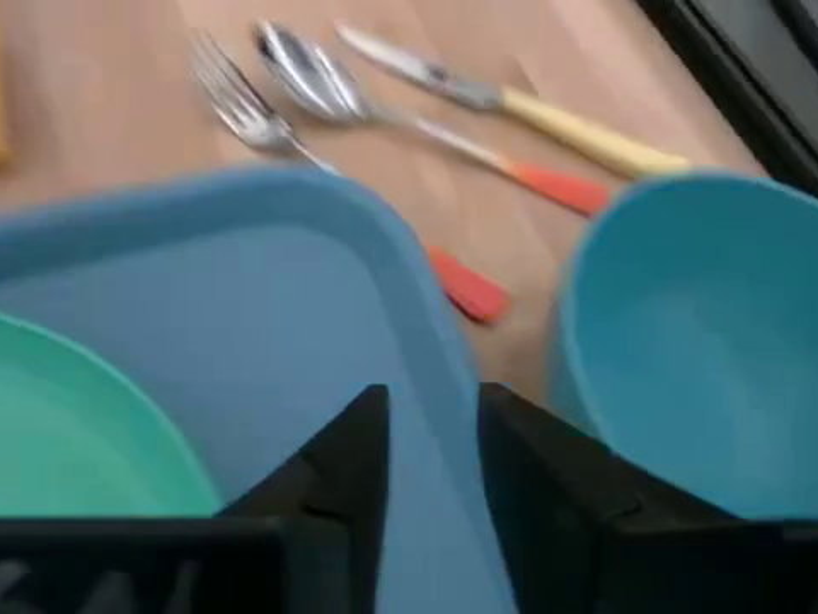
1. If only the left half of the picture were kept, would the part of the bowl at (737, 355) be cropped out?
Yes.
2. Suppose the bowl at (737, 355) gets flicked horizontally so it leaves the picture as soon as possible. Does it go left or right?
Right.
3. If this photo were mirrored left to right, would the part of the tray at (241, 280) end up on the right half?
Yes.
